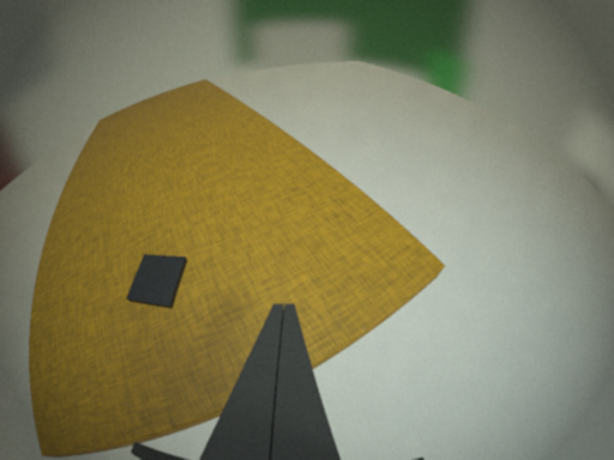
[request] In this picture, the tile is left of the gripper or right? Use a full sentence.
[reply] With respect to the fingers, the tile is located on the left.
[request] Suppose you drive the end effector forward by 0.1 m. Would you still come up short of the tile?
[reply] Nope
[request] To point the jaws dead-on at the spot at pixel <242, 198>, how much should they move horizontally and vertically in the tool frame? Use a full sentence.
[reply] Pointing the fingers straight at the spot at pixel <242, 198> calls for a shift of 0.068 m to the left and 0.019 m up.
[request] Work out how much the end effector should move sideways and vertically to point at the spot at pixel <62, 316>. Use a full sentence.
[reply] The planar move that aligns the end effector with the spot at pixel <62, 316> is 0.294 m to the left and 0.069 m down.
[request] Euclidean distance, fingertips → the spot at pixel <287, 276>? Use a full sentence.
[reply] The separation between the fingertips and the spot at pixel <287, 276> measures 0.092 m.
[request] Is the spot at pixel <242, 198> still farther away than 0.3 m along the line the tool tip is pointing?
[reply] Nope
